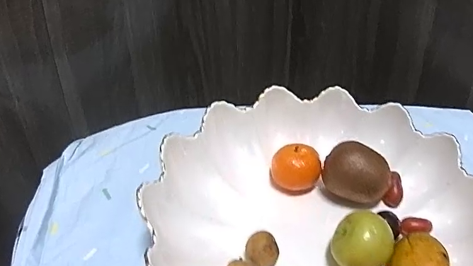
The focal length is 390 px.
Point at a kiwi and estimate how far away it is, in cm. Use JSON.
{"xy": [354, 173], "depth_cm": 31.5}
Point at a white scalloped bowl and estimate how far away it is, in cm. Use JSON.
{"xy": [211, 196], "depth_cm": 33.3}
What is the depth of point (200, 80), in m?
0.611
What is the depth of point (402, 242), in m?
0.280
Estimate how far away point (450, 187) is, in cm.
30.9
